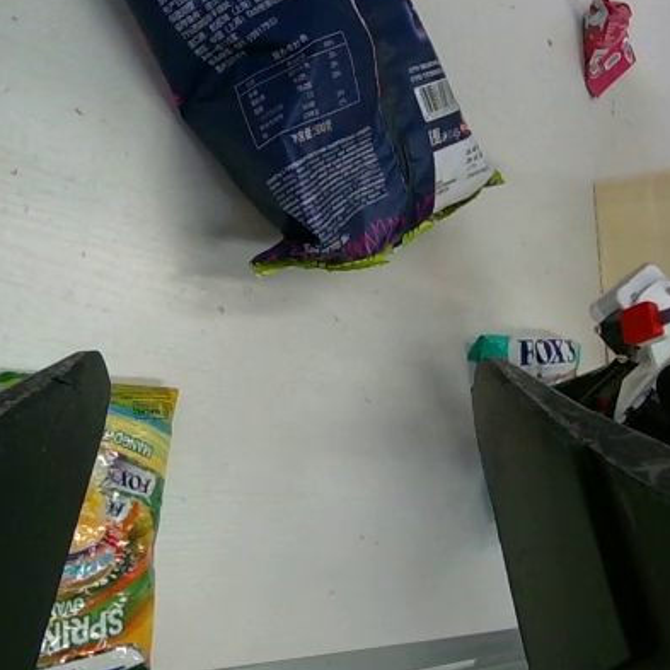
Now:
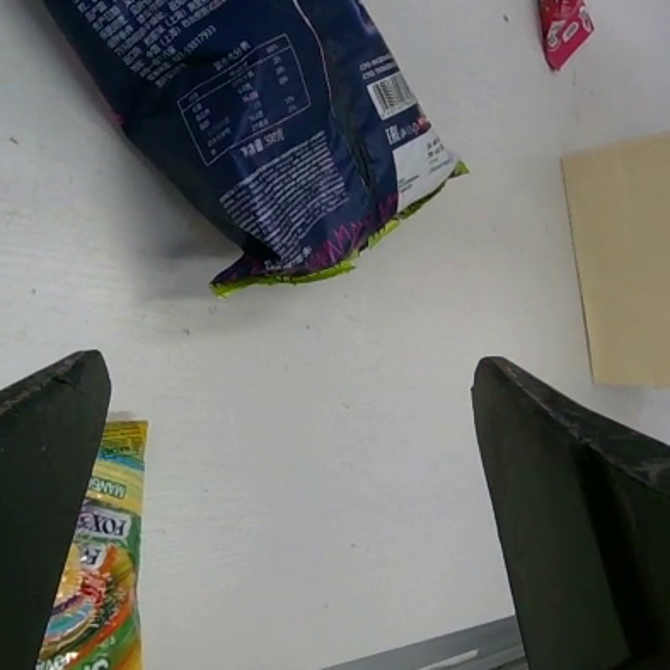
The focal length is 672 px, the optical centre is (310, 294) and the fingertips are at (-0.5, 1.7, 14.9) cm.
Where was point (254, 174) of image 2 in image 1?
[301, 160]
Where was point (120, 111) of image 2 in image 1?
[179, 93]
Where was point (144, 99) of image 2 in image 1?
[203, 83]
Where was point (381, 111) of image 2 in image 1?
[425, 113]
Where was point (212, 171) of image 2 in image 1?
[262, 154]
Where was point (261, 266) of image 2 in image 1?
[301, 248]
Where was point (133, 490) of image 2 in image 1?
[160, 452]
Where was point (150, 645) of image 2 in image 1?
[162, 605]
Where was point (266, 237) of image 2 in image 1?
[308, 220]
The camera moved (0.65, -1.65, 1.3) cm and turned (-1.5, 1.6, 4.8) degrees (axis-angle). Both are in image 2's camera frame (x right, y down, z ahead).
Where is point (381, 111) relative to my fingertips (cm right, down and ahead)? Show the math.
Match in image 1: (425, 113)
Lens distortion: small
Corrected for the turn = (425, 113) rotated by (1.5, -1.6, -4.8) degrees = (390, 87)
Shift in y = 87 - 111 = -24 px
Pixels from centre = 87 - 294 = -207 px
Depth = (focal length * move down - pixels from centre * move ahead) / shift = (672 * (-1.65) - (-207) * 1.3) / (-24) = (-1108.8 - (-269.1)) / (-24) = -839.7 / (-24) = 35.0 cm
Right of the camera = (x - centre x) * depth / focal length = (381 - 310) * 35.0 / 672 = 3.7 cm
Down from the camera = (y - centre y) * depth / focal length = (111 - 294) * 35.0 / 672 = -9.5 cm
From the fingertips = (right, down, depth) - fingertips = (3.7, -9.5, 35.0) - (-0.5, 1.7, 14.9) = (4.2, -11.2, 20.1) cm
Between the fingers? no
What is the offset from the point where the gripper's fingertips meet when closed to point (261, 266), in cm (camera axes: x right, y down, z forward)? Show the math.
Match in image 1: (301, 248)
Lens distortion: small
Corrected for the turn = (301, 248) rotated by (1.5, -1.6, -4.8) degrees = (278, 232)
Shift in y = 232 - 266 = -34 px
Pixels from centre = 232 - 294 = -62 px
Depth = (focal length * move down - pixels from centre * move ahead) / shift = (672 * (-1.65) - (-62) * 1.3) / (-34) = (-1108.8 - (-80.6)) / (-34) = -1028.2 / (-34) = 30.2 cm
Right of the camera = (x - centre x) * depth / focal length = (261 - 310) * 30.2 / 672 = -2.2 cm
Down from the camera = (y - centre y) * depth / focal length = (266 - 294) * 30.2 / 672 = -1.3 cm
From the fingertips = (right, down, depth) - fingertips = (-2.2, -1.3, 30.2) - (-0.5, 1.7, 14.9) = (-1.7, -3.0, 15.3) cm
Between the fingers? no
